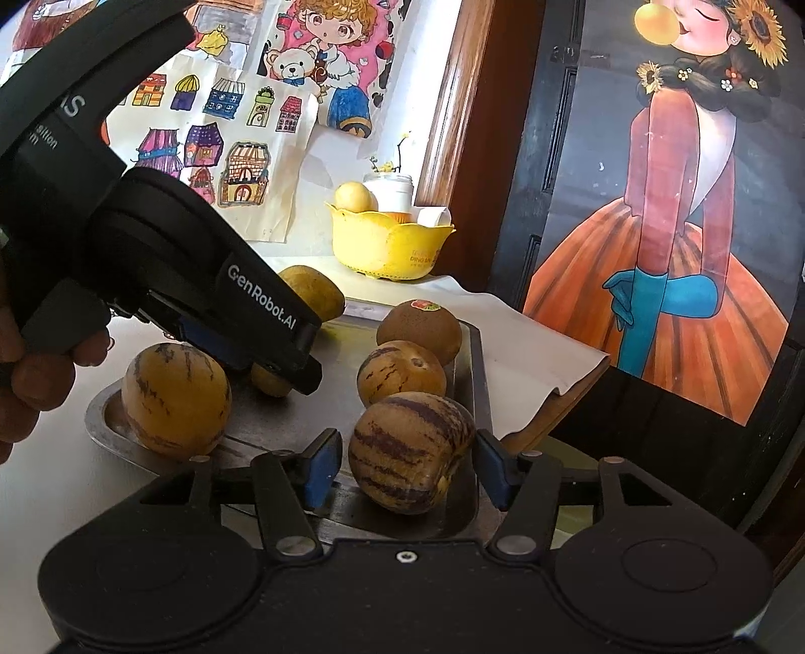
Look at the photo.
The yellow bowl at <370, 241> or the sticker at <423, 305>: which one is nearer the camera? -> sticker
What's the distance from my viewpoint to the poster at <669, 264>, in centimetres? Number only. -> 60
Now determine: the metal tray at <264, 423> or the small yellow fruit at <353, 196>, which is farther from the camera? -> small yellow fruit
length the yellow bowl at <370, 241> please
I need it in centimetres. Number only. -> 16
